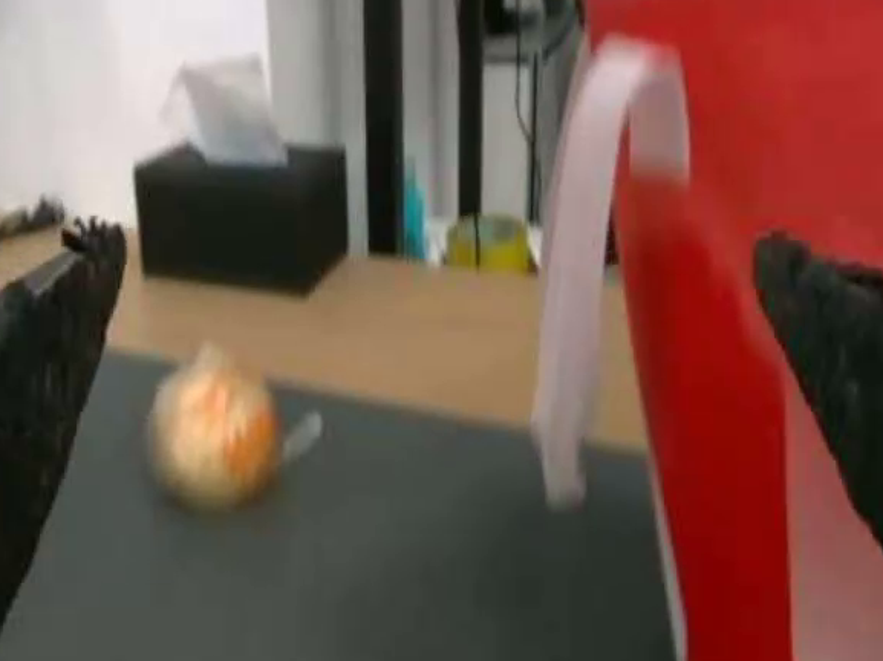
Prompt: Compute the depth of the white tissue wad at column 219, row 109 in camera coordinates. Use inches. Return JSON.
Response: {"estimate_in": 30.7}

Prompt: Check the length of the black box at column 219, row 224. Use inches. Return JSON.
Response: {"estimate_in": 8.9}

